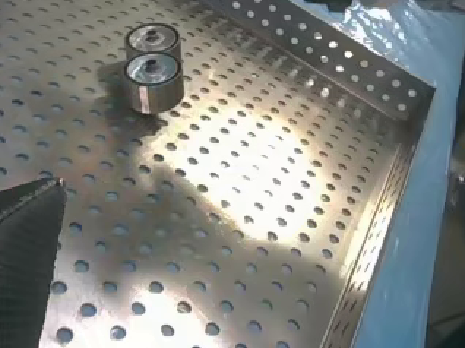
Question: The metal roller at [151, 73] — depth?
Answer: Approximately 322 mm

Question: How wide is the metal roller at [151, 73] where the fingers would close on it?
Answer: Approximately 32 mm

